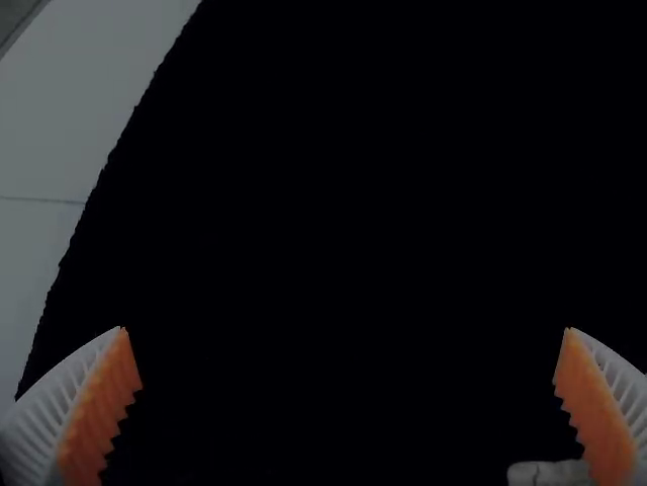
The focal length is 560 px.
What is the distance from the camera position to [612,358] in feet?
0.34

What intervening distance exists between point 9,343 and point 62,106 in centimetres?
17.7

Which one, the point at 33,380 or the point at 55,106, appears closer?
the point at 33,380

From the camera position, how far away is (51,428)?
0.08 meters

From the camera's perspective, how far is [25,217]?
0.27 metres

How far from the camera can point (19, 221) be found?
269 mm

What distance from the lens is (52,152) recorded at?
299mm

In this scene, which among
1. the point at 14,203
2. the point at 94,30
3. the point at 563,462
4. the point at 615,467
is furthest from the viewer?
the point at 94,30

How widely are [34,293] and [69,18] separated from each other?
0.955ft

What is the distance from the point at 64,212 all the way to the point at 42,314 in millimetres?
64

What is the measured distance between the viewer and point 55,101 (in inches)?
12.84

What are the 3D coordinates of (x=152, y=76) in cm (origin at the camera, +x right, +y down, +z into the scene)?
(-13.6, -11.9, 33.8)

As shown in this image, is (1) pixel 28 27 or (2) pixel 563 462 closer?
(2) pixel 563 462

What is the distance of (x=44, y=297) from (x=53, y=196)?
0.07m

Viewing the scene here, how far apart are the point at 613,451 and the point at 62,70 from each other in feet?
1.36

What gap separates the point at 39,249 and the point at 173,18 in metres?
0.22

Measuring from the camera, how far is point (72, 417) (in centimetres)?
8.8

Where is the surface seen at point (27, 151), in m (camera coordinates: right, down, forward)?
(-0.213, -0.067, 0.300)

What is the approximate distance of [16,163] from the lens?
29.4 centimetres

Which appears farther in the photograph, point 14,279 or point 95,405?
point 14,279

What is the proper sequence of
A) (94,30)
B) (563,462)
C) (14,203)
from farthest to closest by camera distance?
(94,30) → (14,203) → (563,462)

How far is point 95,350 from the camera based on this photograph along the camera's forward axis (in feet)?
0.34

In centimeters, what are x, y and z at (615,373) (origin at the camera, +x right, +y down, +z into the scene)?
(5.4, 2.5, 10.1)
